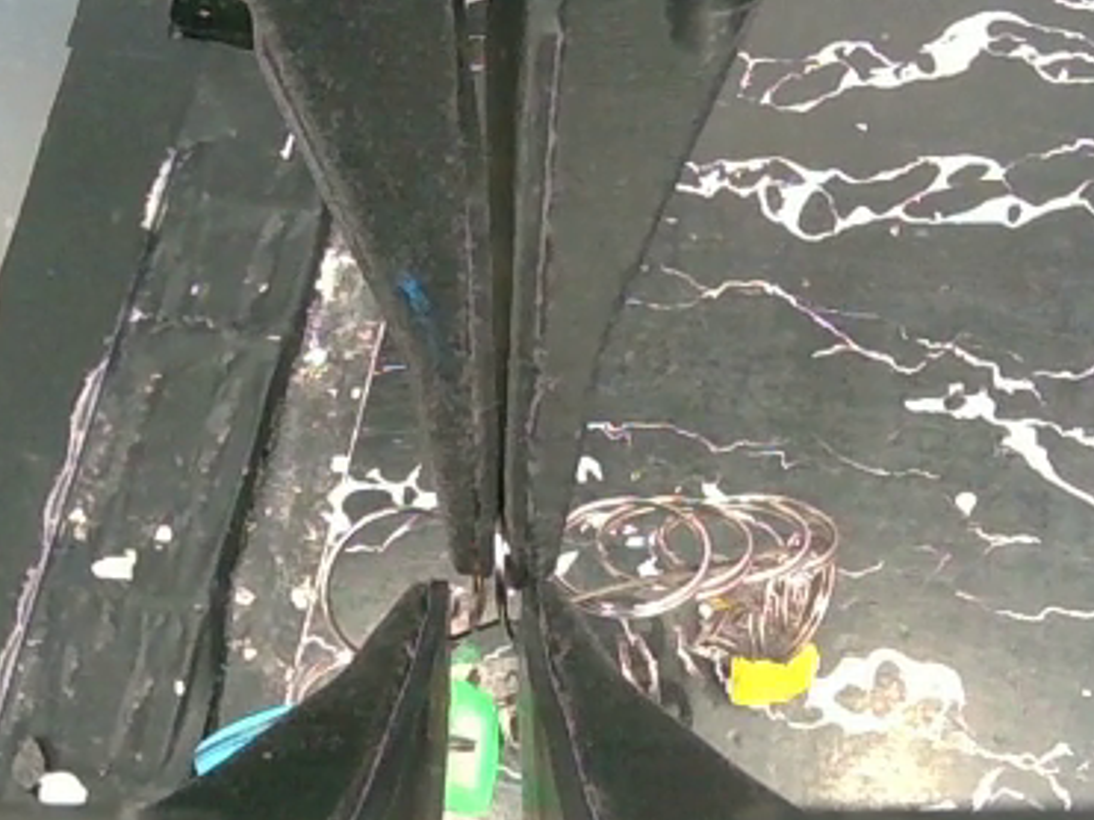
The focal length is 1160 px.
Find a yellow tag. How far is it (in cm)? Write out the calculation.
Position in the image: (759, 682)
Opposite edges: (728, 687), (815, 669)
Apparent span = sqrt((815 - 728)**2 + (687 - 669)**2) = 89 px
Actual span ~ 2.6 cm
Distance from the camera = focal length * actual span / apparent span = 1160 * 2.6 / 89 = 33.9 cm
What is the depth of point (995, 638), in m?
0.340
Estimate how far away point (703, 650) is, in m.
0.355
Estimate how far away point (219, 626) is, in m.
0.393
